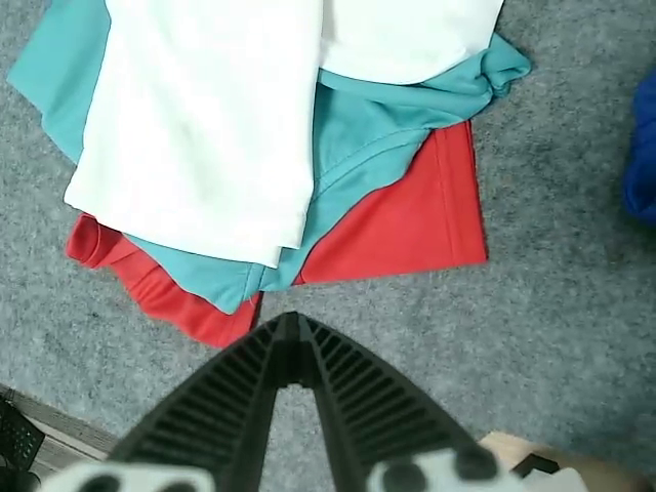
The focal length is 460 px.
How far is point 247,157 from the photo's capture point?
0.255 m

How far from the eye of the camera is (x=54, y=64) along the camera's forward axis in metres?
0.298

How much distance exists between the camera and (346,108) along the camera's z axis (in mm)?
258

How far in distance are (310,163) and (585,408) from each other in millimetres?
193

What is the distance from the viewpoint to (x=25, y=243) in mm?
347

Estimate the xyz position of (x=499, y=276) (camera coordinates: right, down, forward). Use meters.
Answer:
(0.094, 0.016, 0.250)

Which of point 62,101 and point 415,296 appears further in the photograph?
point 62,101

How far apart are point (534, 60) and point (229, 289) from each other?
0.203 metres

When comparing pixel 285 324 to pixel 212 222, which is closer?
pixel 285 324

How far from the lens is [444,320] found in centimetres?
26.0

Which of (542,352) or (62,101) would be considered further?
(62,101)

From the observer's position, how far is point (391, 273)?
26.5 cm

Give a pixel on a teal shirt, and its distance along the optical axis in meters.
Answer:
(399, 113), 0.247 meters

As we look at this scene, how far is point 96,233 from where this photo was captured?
298 millimetres

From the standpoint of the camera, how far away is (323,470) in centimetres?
28.2

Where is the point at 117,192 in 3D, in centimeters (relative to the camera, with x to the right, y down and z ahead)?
(-11.4, -3.0, 25.4)

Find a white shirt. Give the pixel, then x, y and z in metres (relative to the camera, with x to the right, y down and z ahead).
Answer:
(204, 123), at (-0.067, -0.068, 0.255)

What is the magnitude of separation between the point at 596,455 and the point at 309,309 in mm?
170

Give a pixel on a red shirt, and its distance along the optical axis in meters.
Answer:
(410, 224), 0.261 meters

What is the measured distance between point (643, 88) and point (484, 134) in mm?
73
